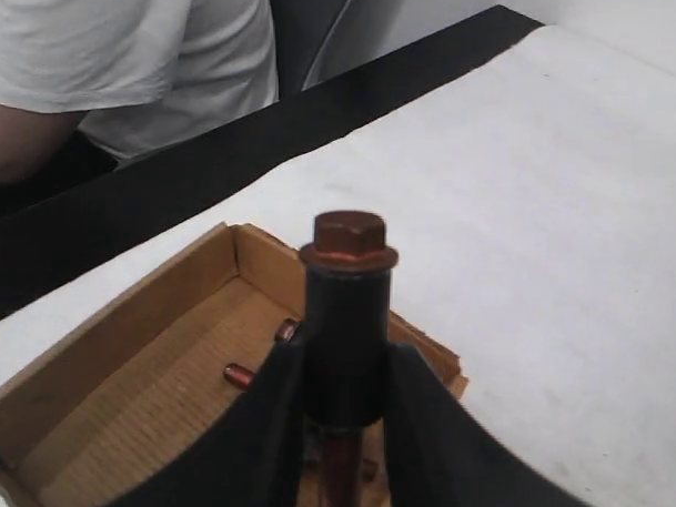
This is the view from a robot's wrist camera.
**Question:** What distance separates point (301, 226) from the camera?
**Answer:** around 36.9 centimetres

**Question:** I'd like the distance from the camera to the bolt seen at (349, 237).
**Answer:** around 10.4 centimetres

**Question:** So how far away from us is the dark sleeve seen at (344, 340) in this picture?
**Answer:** around 10.7 centimetres

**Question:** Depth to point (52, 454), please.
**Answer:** around 25.3 centimetres

